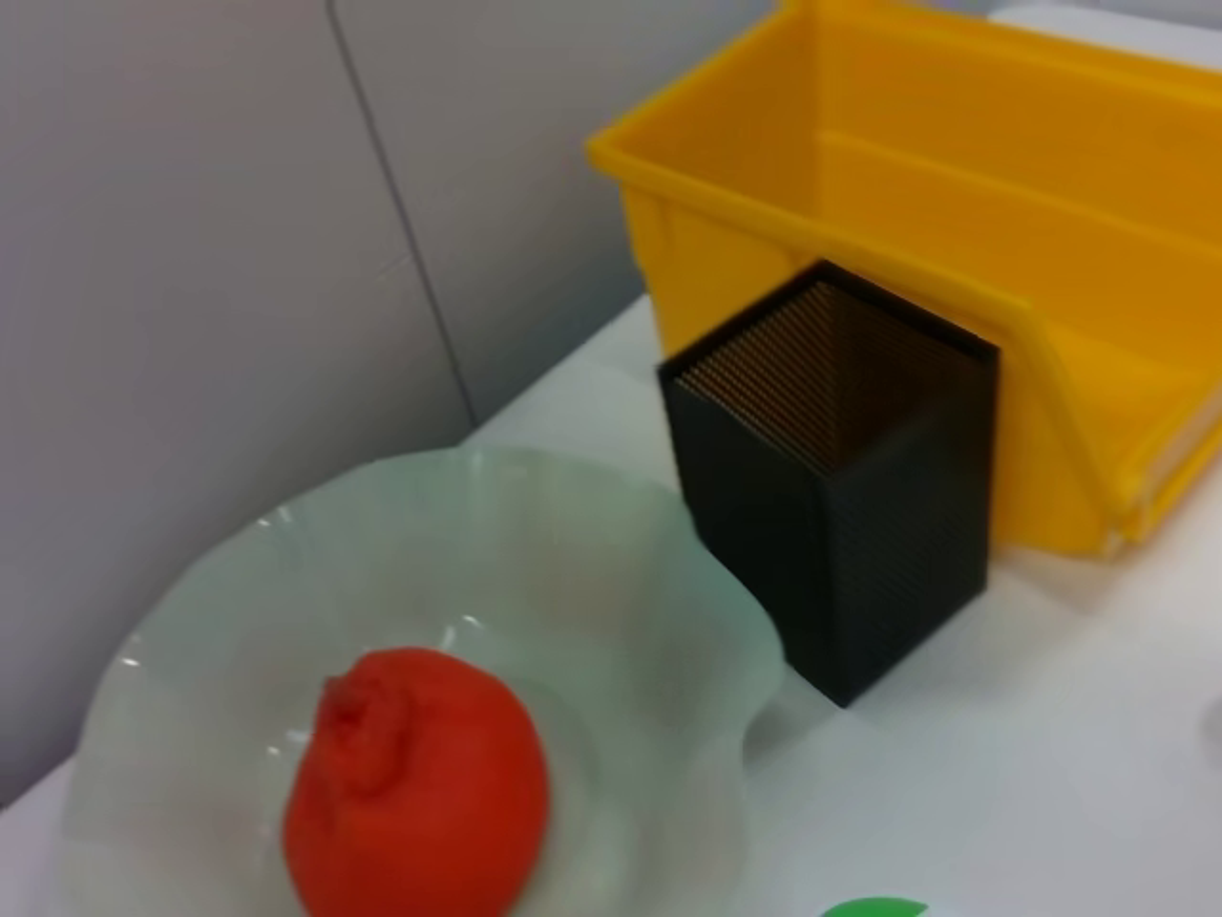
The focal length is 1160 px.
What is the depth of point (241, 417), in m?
0.481
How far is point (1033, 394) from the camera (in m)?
0.348
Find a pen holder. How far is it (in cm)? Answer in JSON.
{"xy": [841, 497], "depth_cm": 31.7}
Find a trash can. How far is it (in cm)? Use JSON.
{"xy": [955, 191], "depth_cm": 48.6}
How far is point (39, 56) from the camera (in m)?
0.372
